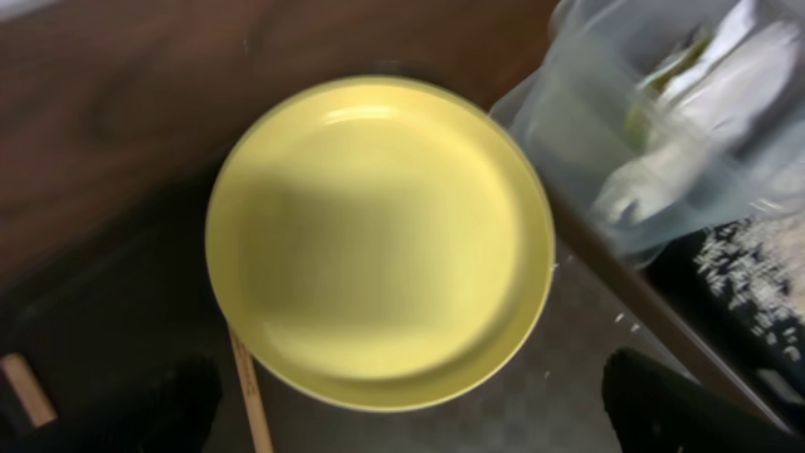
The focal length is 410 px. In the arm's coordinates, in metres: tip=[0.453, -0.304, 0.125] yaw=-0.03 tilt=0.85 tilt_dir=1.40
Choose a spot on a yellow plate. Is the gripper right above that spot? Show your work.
Yellow plate: at (381, 230)
Spot straight below the gripper: (365, 380)
Gap right in the picture ≈ 0.006 m
Gap up in the picture ≈ 0.080 m
Picture right, in the arm's axes = (cos(yaw), sin(yaw)) = (cos(-0.03), sin(-0.03)) = (1.000, -0.030)
Picture up, in the arm's axes = (-sin(yaw), cos(yaw)) = (0.030, 1.000)
Move = gap right · picture right + gap up · picture up = 0.006 · (1.000, -0.030) + 0.080 · (0.030, 1.000) = (0.008, 0.080) m
Goal = tip + move = (0.453, -0.304) + (0.008, 0.080) = (0.461, -0.224) m
Length of the move = √(0.008² + 0.080²) = 0.080 m
Lined up (within 0.02 m)? 0.080 ≥ 0.02, so no
